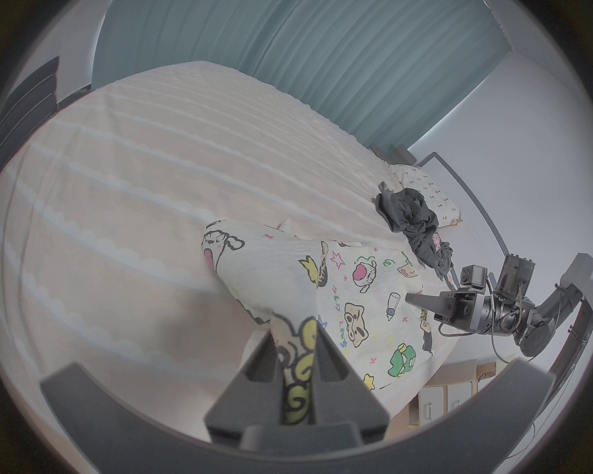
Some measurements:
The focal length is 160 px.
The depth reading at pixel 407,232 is fifty-two centimetres.
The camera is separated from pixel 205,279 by thirteen centimetres.
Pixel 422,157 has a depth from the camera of one hundred twenty-five centimetres.
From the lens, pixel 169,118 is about twenty-two centimetres away.
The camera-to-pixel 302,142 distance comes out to forty-five centimetres.
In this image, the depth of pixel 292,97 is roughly eighty-two centimetres.
